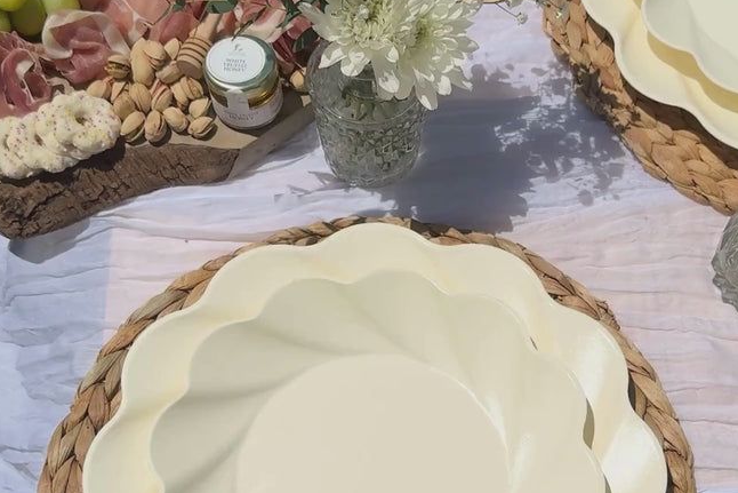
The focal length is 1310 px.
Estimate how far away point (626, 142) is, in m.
0.896
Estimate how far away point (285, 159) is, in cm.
91.9
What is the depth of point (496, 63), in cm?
93.8
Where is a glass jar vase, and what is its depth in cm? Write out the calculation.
Position in the image: (362, 126)
Endpoints: (310, 58), (403, 174)
Size in pixels = √((403 − 310)² + (174 − 58)²) = 149 px
Physical size ≈ 9.1 cm
Depth = focal length × physical size ÷ size in pixels = 1310 × 9.1 ÷ 149 = 80.0 cm
